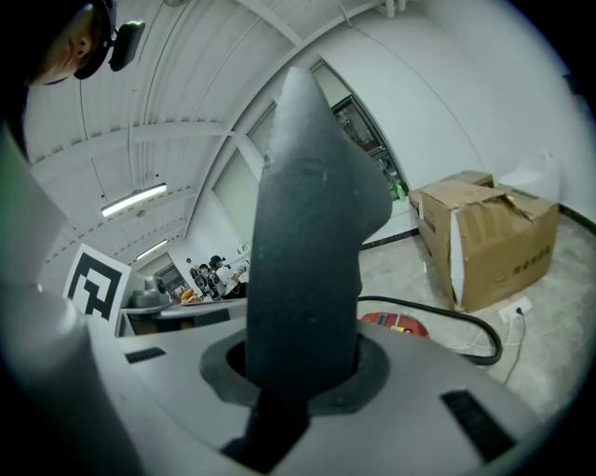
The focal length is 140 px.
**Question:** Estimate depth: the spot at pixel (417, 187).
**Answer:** roughly 118.3 centimeters

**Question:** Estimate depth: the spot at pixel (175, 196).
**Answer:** roughly 251.6 centimeters

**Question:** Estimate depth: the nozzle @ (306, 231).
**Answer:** roughly 5.7 centimeters

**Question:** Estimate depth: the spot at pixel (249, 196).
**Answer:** roughly 257.3 centimeters

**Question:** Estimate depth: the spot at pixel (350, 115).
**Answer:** roughly 139.5 centimeters

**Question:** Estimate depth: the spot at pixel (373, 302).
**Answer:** roughly 101.7 centimeters

